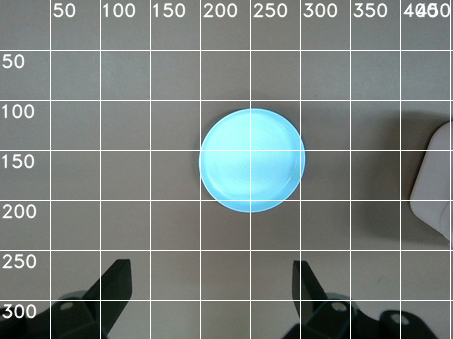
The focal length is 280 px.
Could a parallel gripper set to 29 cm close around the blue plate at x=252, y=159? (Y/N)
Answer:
Y
